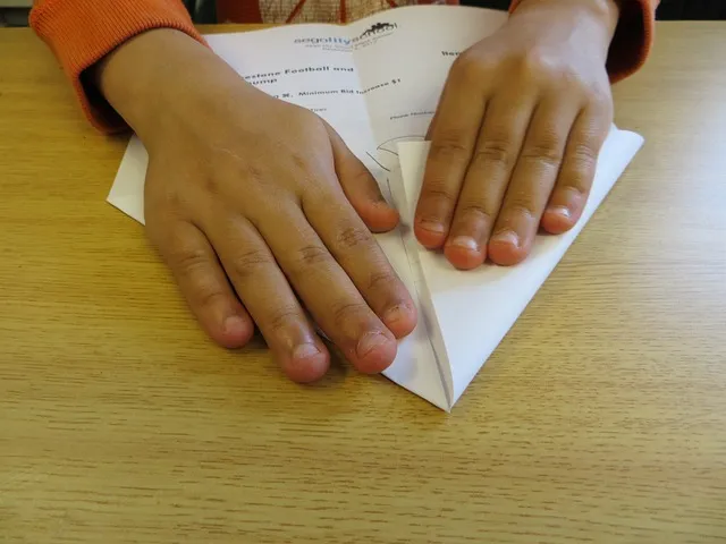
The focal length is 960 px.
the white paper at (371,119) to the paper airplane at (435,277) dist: 10 centimetres
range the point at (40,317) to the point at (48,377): 3 centimetres
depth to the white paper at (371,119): 42 centimetres
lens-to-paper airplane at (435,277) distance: 35 centimetres
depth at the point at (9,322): 35 centimetres
